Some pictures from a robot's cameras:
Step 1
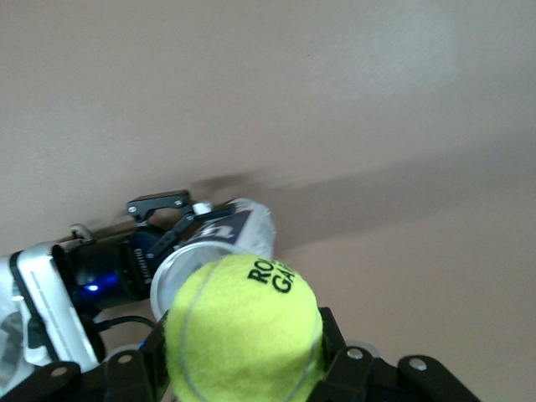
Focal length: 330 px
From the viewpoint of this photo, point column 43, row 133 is 391 mm away.
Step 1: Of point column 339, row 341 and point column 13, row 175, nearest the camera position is point column 339, row 341.
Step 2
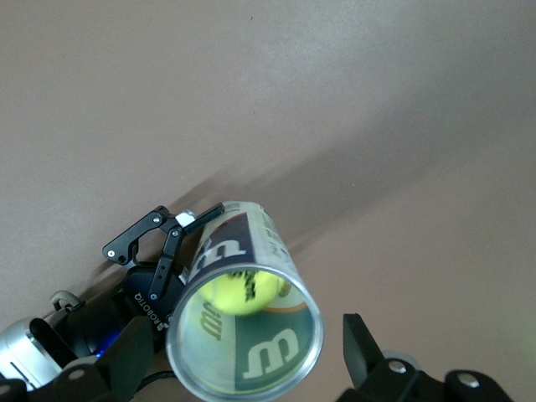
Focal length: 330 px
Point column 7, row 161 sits 314 mm from the camera.
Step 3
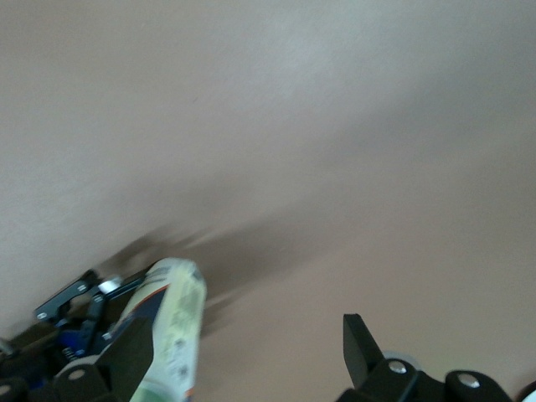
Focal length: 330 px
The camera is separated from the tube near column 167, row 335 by 264 mm.
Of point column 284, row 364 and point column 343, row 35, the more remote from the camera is point column 284, row 364.
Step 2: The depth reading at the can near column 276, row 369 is 182 mm.
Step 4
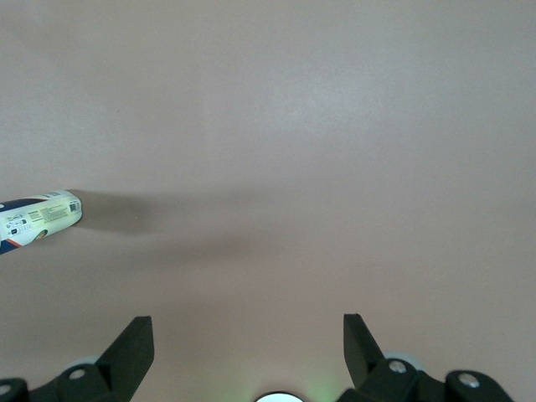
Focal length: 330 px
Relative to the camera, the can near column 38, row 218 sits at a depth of 510 mm.
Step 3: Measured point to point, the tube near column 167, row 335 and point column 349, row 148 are 280 mm apart.
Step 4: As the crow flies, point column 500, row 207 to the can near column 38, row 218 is 826 mm.
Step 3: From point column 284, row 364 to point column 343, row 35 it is 429 mm.
